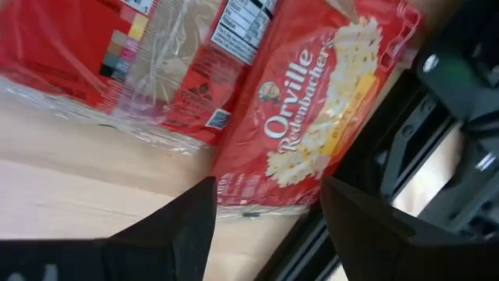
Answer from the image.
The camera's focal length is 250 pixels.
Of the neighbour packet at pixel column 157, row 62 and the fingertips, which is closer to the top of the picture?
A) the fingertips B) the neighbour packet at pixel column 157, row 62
B) the neighbour packet at pixel column 157, row 62
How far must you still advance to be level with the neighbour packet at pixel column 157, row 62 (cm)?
2.9 cm
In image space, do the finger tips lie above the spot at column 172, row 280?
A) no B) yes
B) yes
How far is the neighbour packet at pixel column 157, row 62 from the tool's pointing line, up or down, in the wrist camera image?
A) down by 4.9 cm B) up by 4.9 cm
B) up by 4.9 cm
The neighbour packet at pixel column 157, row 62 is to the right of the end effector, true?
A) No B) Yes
A) No
